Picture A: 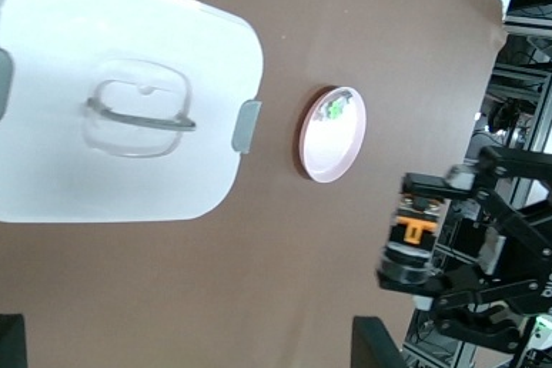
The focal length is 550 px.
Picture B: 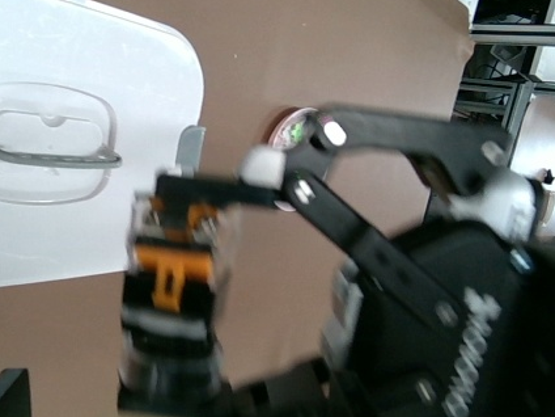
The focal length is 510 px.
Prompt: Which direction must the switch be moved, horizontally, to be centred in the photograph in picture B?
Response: Right.

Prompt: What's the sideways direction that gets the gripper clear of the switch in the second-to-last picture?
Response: Left.

